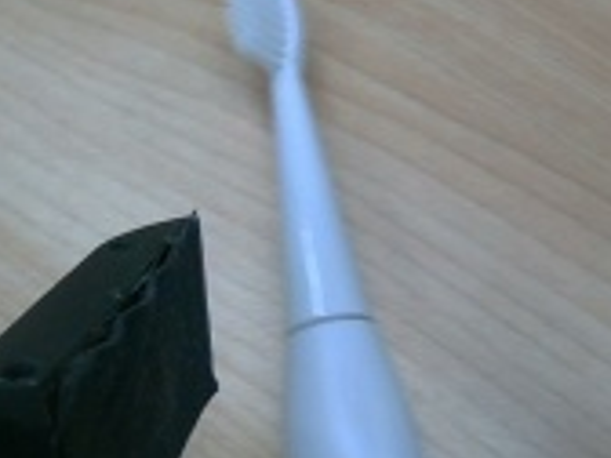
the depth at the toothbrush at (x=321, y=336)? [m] 0.141 m.
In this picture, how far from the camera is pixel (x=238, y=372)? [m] 0.155 m.
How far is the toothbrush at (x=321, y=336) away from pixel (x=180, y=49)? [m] 0.083 m.
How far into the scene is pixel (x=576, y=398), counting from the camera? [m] 0.146 m.
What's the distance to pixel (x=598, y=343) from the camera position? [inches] 5.9 in.
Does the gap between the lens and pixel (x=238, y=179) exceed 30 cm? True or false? False.
